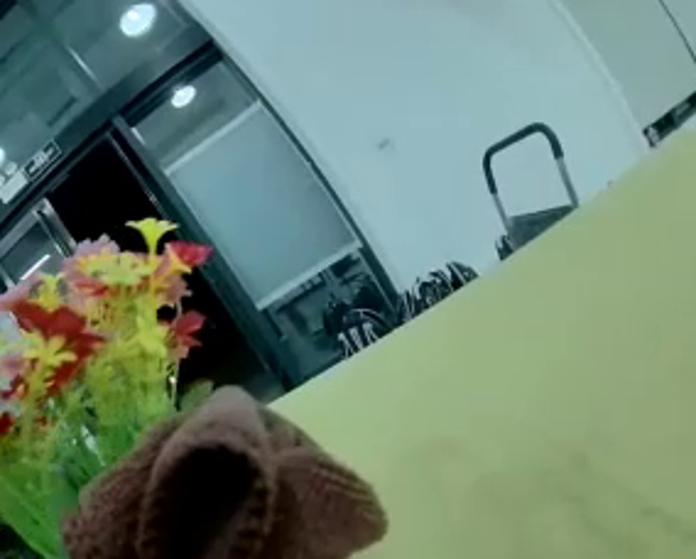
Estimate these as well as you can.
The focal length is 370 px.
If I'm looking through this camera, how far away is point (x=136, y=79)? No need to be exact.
235cm
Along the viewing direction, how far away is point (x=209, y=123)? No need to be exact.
263cm
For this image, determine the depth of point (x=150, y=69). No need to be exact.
237cm
